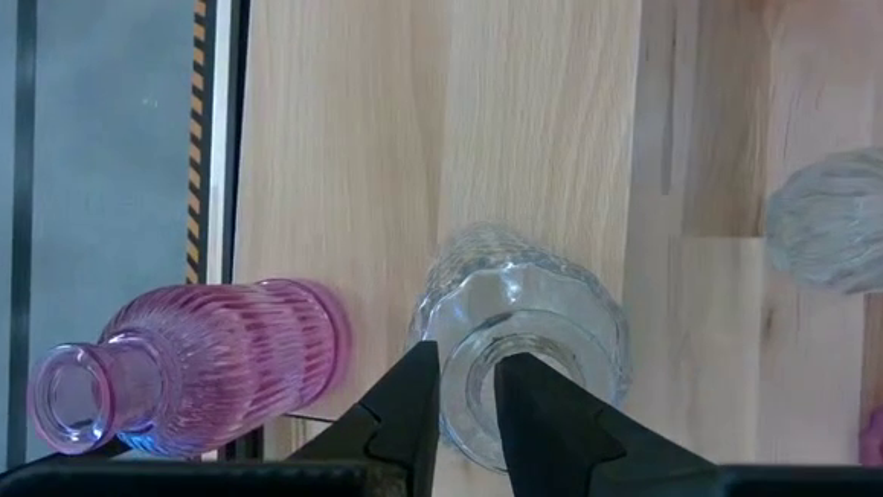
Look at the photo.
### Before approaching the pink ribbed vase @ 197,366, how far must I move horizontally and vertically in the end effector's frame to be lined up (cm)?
Left 8.4 cm, down 2.5 cm.

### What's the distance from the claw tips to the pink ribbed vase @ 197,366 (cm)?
9.7 cm.

